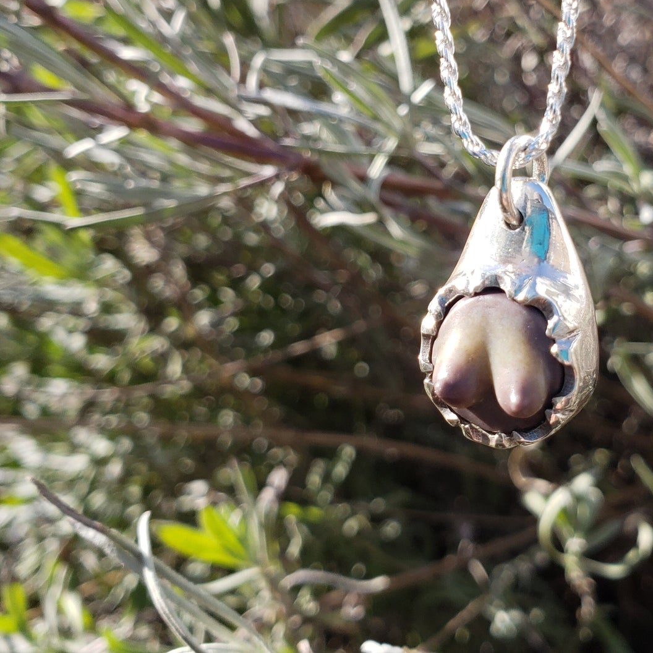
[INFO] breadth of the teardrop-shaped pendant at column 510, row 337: 1.7 cm
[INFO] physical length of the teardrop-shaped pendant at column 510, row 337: 3.2 cm
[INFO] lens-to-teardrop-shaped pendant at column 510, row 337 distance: 13.8 cm
